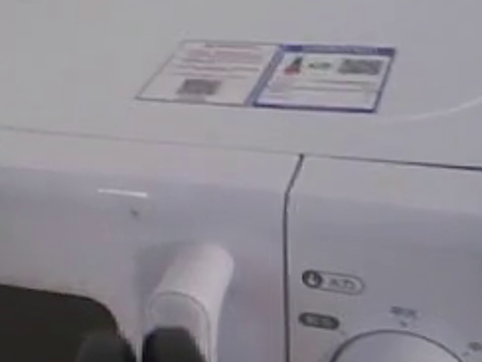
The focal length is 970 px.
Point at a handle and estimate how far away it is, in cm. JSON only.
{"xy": [182, 287], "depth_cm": 29.9}
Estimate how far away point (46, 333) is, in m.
0.368
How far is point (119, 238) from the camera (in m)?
0.333
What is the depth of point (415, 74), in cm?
37.8
